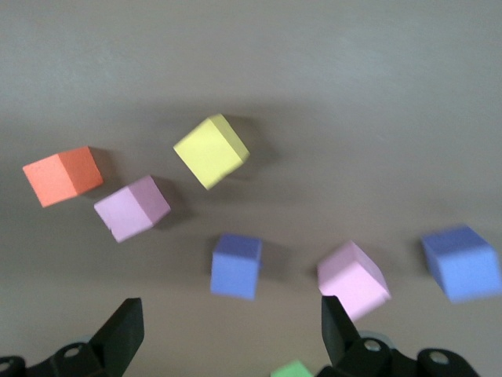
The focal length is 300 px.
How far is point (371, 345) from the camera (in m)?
0.103
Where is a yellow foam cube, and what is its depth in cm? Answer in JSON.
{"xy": [212, 151], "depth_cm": 35.1}
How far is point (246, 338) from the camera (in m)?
0.506
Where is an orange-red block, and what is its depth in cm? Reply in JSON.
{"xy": [63, 176], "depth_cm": 39.5}
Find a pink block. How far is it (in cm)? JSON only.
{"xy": [349, 276], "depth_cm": 37.5}
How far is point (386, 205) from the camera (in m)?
0.398
